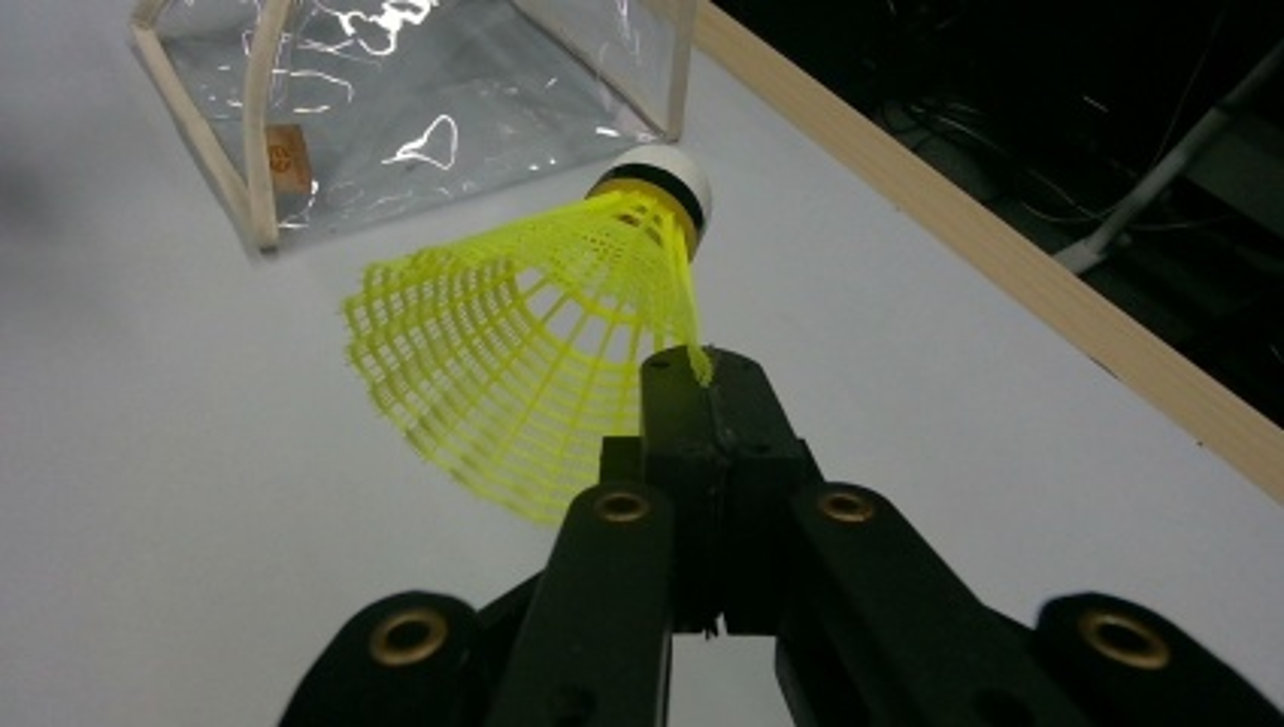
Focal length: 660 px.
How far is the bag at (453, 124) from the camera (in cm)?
36.2
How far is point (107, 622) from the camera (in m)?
0.205
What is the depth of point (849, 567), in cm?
6.3
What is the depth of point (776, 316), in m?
0.334
